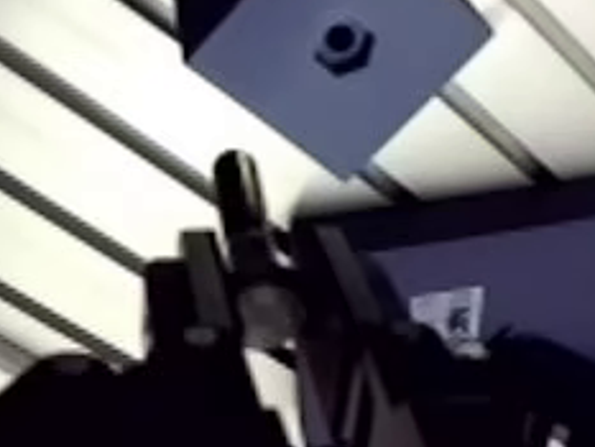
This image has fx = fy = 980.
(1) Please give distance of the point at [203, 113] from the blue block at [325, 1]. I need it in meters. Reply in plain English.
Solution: The point at [203, 113] and the blue block at [325, 1] sit about 0.110 m from each other.
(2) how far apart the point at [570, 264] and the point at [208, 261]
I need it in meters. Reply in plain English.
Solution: The distance separating the point at [570, 264] and the point at [208, 261] is roughly 0.347 m.
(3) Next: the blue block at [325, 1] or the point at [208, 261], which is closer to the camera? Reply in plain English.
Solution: Of the two, the blue block at [325, 1] and the point at [208, 261], the one nearest the camera is the point at [208, 261].
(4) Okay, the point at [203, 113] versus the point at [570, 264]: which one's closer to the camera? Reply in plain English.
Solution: From the camera's viewpoint, the closer of the point at [203, 113] and the point at [570, 264] is the point at [203, 113].
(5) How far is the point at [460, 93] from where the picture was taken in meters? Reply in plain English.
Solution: The camera sees the point at [460, 93] at a depth of 0.421 m.
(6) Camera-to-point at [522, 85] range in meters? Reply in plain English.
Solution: The range from the camera to the point at [522, 85] is 0.415 m.
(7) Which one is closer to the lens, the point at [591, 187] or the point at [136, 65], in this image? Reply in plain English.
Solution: Between the point at [591, 187] and the point at [136, 65], the one closer to the camera is the point at [136, 65].
